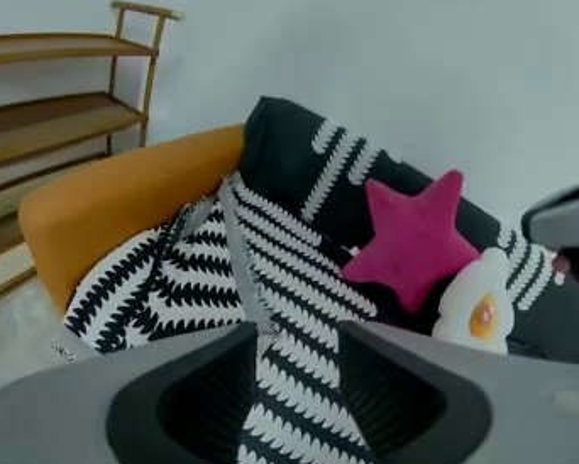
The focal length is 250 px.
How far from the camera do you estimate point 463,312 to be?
1.678ft

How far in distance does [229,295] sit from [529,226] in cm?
44.9

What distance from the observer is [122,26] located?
2.094 feet

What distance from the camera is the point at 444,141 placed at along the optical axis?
58.5 cm

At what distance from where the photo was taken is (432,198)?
1.669 feet

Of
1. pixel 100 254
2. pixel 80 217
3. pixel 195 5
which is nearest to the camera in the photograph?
pixel 80 217

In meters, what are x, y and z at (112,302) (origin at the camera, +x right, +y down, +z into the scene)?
(-0.297, 0.125, 0.386)

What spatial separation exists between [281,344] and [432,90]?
0.685 meters

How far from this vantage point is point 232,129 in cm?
65.7

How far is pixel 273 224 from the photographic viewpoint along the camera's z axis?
67.7 cm

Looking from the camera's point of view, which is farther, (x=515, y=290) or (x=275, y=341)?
(x=515, y=290)

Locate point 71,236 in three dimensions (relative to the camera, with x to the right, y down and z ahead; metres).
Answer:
(-0.333, 0.016, 0.330)

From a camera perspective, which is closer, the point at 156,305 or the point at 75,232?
the point at 75,232

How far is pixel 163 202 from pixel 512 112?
0.868 metres

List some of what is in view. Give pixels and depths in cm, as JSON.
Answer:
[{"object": "star cushion", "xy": [410, 243], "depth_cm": 52.0}, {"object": "sofa", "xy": [114, 214], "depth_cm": 38.9}]

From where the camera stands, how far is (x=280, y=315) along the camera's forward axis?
478mm

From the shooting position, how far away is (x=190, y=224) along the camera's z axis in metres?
0.540

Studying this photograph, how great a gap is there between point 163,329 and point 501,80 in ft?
2.955
